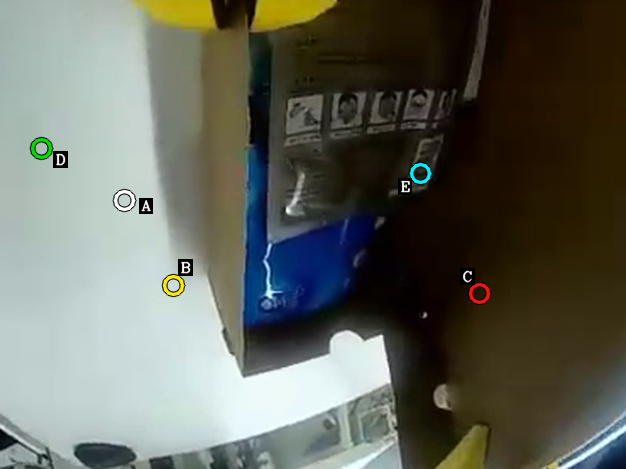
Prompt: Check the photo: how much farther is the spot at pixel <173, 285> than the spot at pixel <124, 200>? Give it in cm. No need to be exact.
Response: My estimate is 7 cm.

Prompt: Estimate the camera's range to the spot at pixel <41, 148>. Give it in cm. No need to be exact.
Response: The spot at pixel <41, 148> sits about 16 cm away.

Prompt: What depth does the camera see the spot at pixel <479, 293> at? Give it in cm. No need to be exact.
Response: Maybe 19 cm.

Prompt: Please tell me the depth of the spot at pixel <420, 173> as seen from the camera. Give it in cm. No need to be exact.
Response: About 21 cm from the camera.

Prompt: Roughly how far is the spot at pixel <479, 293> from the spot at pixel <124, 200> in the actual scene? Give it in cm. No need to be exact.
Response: That's roughly 22 cm.

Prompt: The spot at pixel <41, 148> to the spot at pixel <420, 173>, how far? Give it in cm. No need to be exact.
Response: I get 22 cm.

